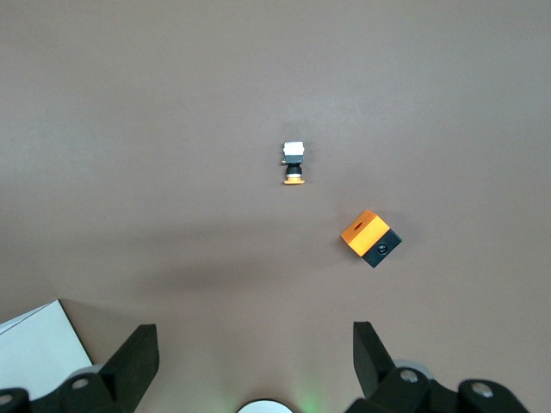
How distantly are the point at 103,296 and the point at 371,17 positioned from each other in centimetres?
73.5

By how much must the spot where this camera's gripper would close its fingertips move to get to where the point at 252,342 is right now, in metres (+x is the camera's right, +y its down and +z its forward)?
(-0.040, 0.216, 0.518)

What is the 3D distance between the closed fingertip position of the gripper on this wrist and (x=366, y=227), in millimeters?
439

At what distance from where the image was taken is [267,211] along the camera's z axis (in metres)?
0.64

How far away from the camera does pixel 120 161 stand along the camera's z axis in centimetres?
62.8

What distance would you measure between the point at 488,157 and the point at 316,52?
0.38m

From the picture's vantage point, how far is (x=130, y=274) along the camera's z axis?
0.66 meters

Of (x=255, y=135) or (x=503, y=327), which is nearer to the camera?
(x=255, y=135)

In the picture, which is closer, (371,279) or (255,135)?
(255,135)

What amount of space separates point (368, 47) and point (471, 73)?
19.4 cm

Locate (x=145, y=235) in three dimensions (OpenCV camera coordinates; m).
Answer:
(-0.259, 0.054, 0.649)

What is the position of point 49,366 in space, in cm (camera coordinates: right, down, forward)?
(-40.6, 28.2, 58.8)

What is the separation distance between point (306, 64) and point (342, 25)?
0.09 metres

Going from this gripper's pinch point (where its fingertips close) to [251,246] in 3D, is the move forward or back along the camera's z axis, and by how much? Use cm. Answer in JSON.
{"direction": "forward", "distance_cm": 48.7}

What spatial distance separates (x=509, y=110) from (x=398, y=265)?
0.35 meters

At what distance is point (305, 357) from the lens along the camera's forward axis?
2.252 feet

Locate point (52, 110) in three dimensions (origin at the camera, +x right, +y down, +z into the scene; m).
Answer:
(-0.418, -0.181, 0.614)

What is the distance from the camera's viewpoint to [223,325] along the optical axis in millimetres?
677

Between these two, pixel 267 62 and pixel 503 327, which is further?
pixel 503 327

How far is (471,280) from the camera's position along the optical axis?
0.66m

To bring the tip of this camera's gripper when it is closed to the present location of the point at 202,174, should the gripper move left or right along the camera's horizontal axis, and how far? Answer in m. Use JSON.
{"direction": "left", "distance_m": 0.131}

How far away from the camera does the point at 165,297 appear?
667mm

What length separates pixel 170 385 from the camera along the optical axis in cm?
69.9

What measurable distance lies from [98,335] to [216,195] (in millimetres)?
386

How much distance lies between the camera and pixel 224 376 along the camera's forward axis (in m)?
0.69
